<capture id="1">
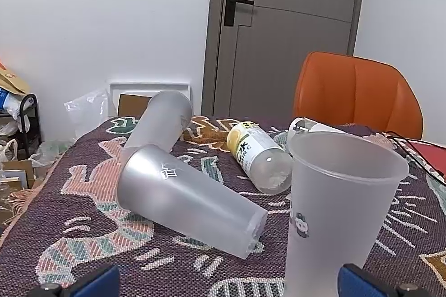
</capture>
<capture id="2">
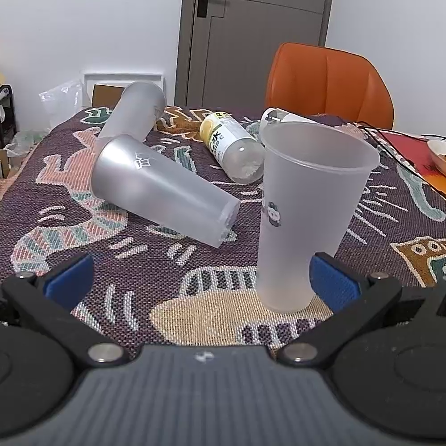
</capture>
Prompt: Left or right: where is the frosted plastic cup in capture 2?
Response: right

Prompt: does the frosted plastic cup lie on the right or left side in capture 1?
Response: right

